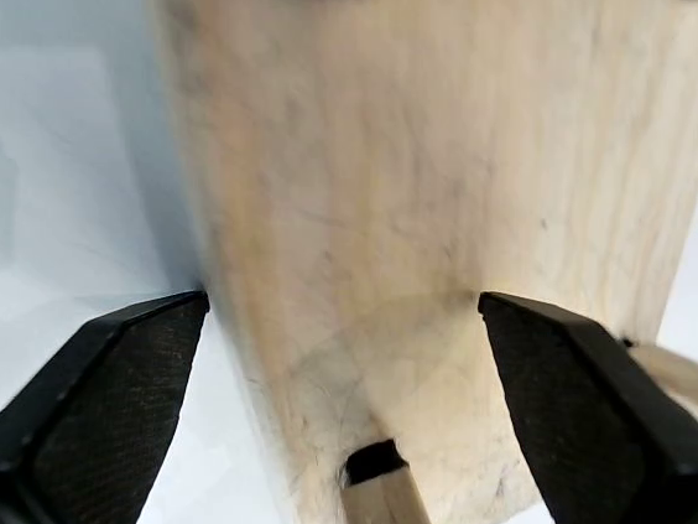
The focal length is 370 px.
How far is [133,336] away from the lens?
70 mm

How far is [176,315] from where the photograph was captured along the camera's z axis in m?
0.086

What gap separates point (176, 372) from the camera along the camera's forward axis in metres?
0.084

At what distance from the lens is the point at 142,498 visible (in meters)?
0.075

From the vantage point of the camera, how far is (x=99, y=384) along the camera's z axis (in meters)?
0.065

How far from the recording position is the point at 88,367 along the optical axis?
64 millimetres

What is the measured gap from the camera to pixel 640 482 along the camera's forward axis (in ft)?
0.229
